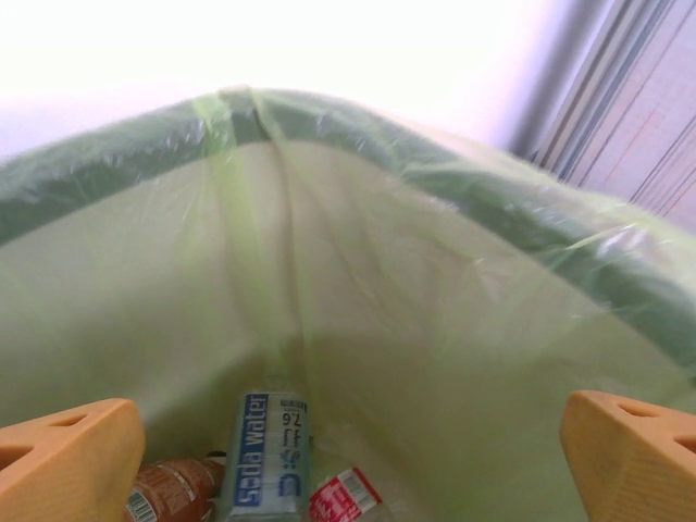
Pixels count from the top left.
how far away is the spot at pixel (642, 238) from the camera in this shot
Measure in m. 0.143 m.
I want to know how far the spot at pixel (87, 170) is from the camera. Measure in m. 0.156 m.
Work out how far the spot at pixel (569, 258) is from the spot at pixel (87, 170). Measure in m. 0.180 m.
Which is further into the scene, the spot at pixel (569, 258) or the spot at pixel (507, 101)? The spot at pixel (507, 101).
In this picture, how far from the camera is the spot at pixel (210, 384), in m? 0.292 m.
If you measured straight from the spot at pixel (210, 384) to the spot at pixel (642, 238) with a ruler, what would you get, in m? 0.262 m.
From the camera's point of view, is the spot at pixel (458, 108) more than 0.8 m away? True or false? False.
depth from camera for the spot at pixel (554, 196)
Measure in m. 0.157 m.
